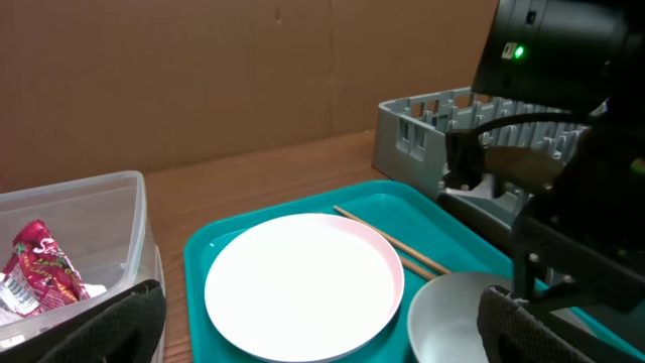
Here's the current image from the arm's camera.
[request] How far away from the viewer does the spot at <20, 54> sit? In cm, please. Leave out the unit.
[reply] 43.8
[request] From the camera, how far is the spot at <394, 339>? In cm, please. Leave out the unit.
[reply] 27.1
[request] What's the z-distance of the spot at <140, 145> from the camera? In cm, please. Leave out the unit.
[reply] 54.4
